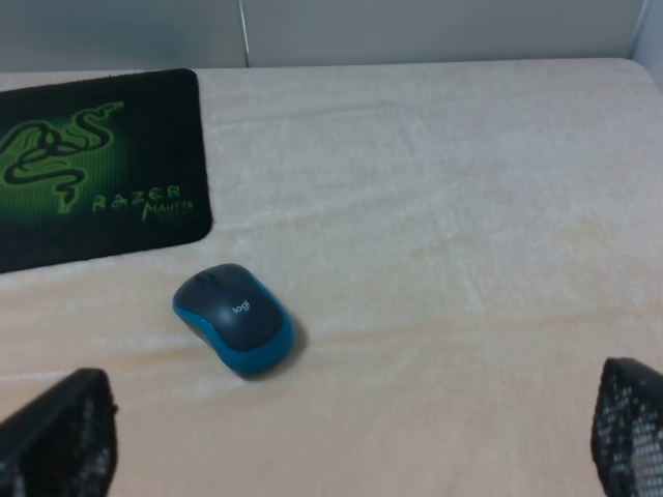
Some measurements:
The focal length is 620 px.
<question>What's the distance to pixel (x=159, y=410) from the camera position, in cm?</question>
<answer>39.4 cm</answer>
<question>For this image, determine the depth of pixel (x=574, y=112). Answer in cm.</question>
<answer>58.8 cm</answer>
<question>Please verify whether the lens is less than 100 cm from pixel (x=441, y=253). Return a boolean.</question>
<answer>true</answer>
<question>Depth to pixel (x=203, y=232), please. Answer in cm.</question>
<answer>49.7 cm</answer>
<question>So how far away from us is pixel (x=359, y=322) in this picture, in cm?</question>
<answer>43.1 cm</answer>
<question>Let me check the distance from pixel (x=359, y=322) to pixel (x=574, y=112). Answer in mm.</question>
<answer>316 mm</answer>
